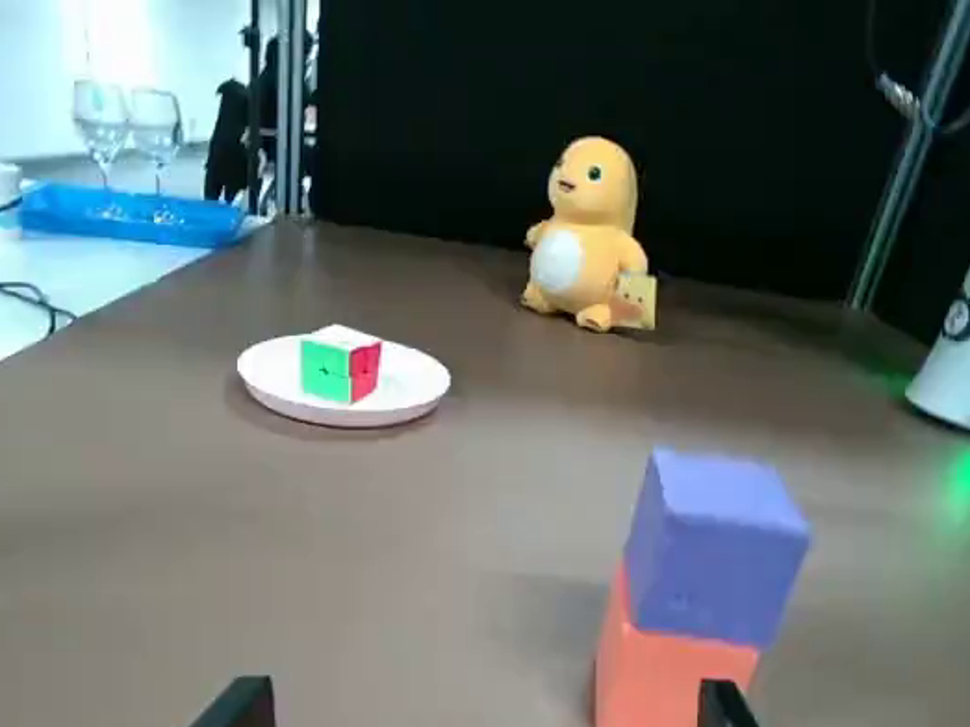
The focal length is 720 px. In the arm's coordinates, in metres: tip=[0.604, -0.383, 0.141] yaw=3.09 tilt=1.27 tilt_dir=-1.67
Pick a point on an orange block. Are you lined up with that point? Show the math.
Orange block: pixel (661, 690)
Spot straight below the gripper: below the image
Error right in the image ≈ 0.081 m
Error up in the image ≈ 0.126 m
Image right, in the arm's axes = (cos(yaw), sin(yaw)) = (cos(3.09), sin(3.09)) = (-0.999, 0.052)
Image up, in the arm's axes = (-sin(yaw), cos(yaw)) = (-0.052, -0.999)
Move = error right × image right + error up × image up = 0.081 × (-0.999, 0.052) + 0.126 × (-0.052, -0.999) = (-0.087, -0.122) m
Target = tip + move = (0.604, -0.383) + (-0.087, -0.122) = (0.517, -0.505) m
Distance to move = √((-0.087)² + (-0.122)²) = 0.150 m
Lined up (within 0.02 m)? 0.150 ≥ 0.02, so no
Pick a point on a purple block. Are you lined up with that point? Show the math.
Purple block: pixel (711, 546)
Spot straight below the gripper: below the image
Error right in the image ≈ 0.084 m
Error up in the image ≈ 0.125 m
Image right, in the arm's axes = (cos(yaw), sin(yaw)) = (cos(3.09), sin(3.09)) = (-0.999, 0.052)
Image up, in the arm's axes = (-sin(yaw), cos(yaw)) = (-0.052, -0.999)
Move = error right × image right + error up × image up = 0.084 × (-0.999, 0.052) + 0.125 × (-0.052, -0.999) = (-0.090, -0.121) m
Target = tip + move = (0.604, -0.383) + (-0.090, -0.121) = (0.514, -0.504) m
Distance to move = √((-0.090)² + (-0.121)²) = 0.151 m
Lined up (within 0.02 m)? 0.151 ≥ 0.02, so no
